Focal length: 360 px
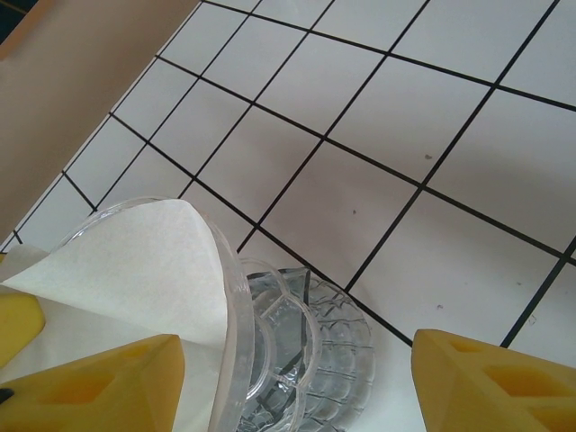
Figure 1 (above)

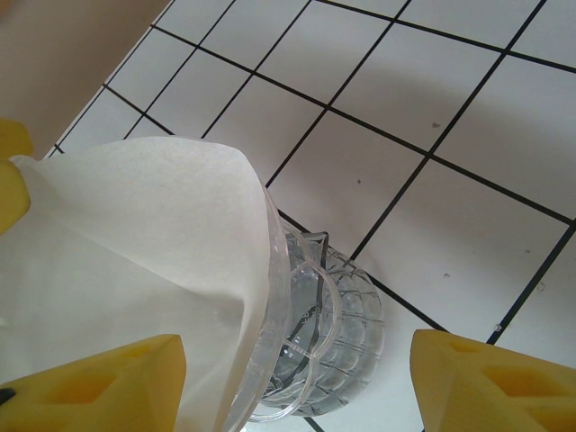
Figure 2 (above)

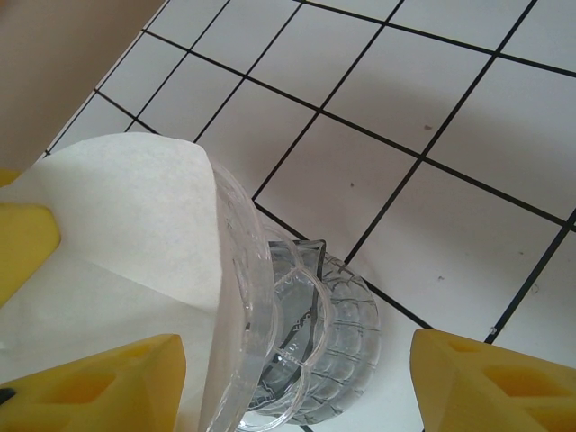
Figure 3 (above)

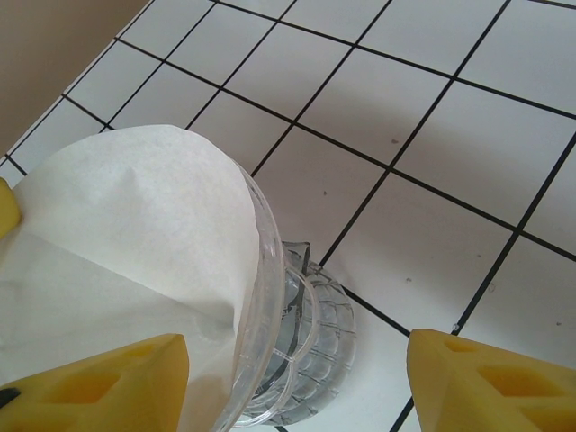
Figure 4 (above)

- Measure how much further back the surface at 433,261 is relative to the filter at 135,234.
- Estimated 0.124 m.
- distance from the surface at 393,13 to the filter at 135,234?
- ~0.340 m
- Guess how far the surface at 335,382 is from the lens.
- Around 0.235 m.
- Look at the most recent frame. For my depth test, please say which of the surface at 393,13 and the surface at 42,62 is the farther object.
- Farther: the surface at 42,62
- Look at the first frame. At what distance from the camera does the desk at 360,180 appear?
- That's 0.293 m.
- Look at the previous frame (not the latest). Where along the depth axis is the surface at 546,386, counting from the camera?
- Roughly 0.064 m.
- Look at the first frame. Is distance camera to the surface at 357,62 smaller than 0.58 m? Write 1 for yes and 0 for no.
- 1
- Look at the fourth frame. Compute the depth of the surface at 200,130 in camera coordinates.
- It's roughly 0.356 m from the lens.
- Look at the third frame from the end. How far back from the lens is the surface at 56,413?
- The surface at 56,413 sits about 0.057 m away.
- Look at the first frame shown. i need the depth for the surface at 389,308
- 0.249 m, roughly.
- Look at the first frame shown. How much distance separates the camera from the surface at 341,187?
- 0.298 m or so.
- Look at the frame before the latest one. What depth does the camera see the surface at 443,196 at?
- 0.248 m from the camera.
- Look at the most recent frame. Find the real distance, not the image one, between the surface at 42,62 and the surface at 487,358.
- Roughly 0.579 m in a straight line.
